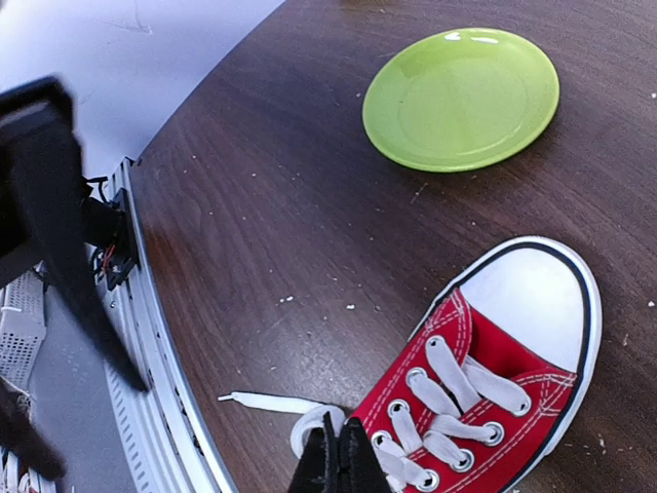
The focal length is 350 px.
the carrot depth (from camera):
Not visible.
